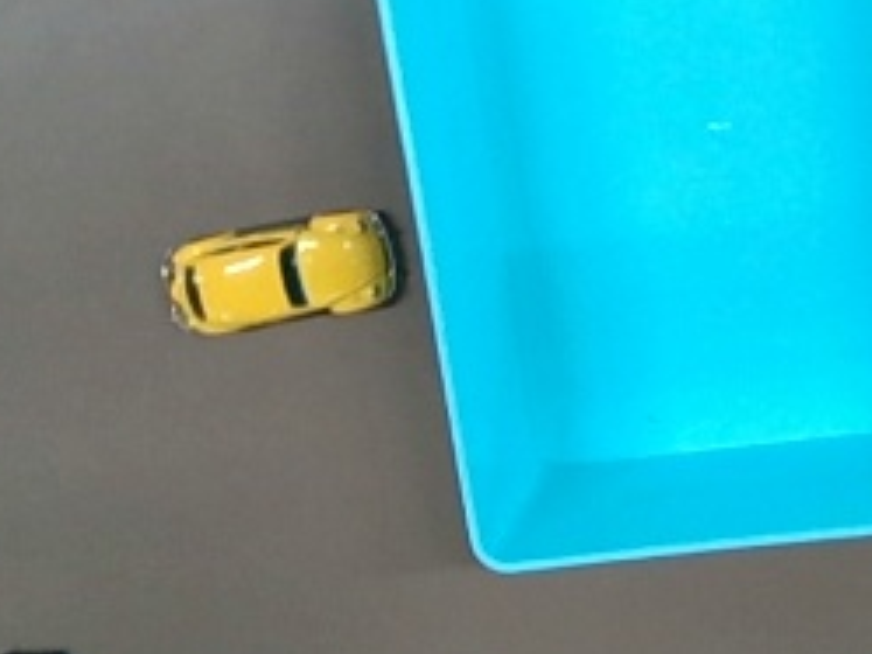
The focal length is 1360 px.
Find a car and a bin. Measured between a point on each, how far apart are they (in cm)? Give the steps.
Car: pixel (281, 278), depth ≈ 61.1 cm
Bin: pixel (407, 127), depth ≈ 53.5 cm
Offset in the image plane ≈ 9.2 cm
Depth offset = 61.1 − 53.5 = 7.6 cm
Straight-line distance = √(offset in the image plane² + depth offset²) = √(9.2² + 7.6²) = 11.9 cm
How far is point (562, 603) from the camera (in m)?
0.651
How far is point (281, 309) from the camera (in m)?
0.614
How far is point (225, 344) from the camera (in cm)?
65.8
